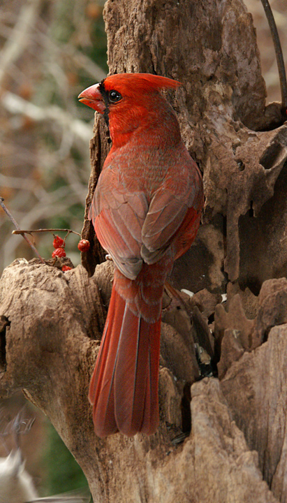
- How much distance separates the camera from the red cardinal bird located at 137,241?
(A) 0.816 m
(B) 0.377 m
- (B)
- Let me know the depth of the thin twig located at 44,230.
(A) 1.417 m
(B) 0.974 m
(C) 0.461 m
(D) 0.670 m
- (C)
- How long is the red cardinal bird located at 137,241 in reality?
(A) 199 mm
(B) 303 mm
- (A)
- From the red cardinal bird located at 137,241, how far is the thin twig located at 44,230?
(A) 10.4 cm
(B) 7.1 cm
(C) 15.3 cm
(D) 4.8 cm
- (A)
